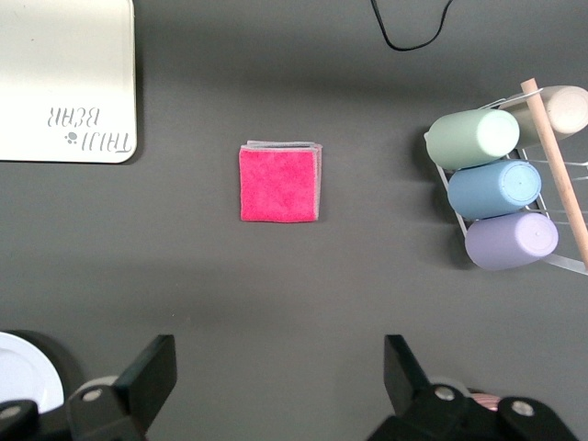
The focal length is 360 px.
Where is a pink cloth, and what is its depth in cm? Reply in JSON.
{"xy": [280, 172], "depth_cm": 54.1}
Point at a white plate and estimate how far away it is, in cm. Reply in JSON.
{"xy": [29, 376], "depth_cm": 58.5}
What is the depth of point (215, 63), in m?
0.541
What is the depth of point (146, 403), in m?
0.122
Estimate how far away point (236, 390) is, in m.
0.599
